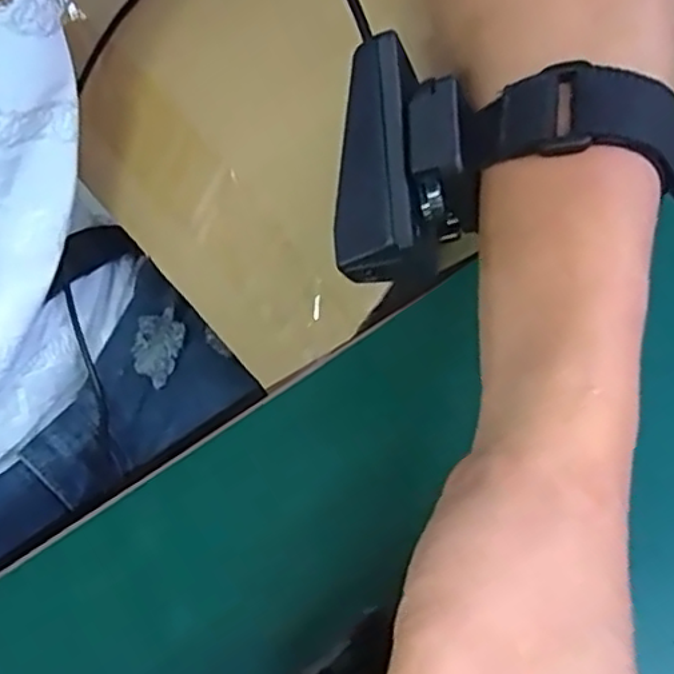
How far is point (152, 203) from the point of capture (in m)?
0.39

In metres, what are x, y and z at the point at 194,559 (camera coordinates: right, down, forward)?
(-0.051, 0.080, 0.264)

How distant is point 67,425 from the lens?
0.39 m

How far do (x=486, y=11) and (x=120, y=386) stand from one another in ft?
0.89

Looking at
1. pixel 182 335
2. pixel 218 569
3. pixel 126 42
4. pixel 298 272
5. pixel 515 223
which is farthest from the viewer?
pixel 182 335

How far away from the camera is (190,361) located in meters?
0.43

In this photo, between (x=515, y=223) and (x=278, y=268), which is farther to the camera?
(x=278, y=268)

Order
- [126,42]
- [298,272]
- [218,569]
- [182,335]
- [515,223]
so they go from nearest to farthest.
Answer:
[515,223]
[218,569]
[298,272]
[126,42]
[182,335]

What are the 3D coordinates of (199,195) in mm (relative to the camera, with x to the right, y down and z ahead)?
(-67, -68, 373)

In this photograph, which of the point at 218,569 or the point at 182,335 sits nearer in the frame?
the point at 218,569

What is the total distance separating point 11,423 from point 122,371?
6.6 centimetres

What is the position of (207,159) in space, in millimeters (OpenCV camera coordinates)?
(-62, -84, 368)

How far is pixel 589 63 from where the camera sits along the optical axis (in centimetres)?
21.4

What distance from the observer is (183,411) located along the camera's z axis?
0.42 meters

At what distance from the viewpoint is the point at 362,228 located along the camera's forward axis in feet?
0.77

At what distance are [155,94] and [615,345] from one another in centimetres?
27.5

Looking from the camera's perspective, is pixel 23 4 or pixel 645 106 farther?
pixel 23 4

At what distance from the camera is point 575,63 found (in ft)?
0.71

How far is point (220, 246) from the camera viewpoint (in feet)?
1.21

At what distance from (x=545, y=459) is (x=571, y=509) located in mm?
13

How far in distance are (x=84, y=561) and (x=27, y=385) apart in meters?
0.15

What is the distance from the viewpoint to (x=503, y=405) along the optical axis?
195 millimetres

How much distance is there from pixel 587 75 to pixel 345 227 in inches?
3.12
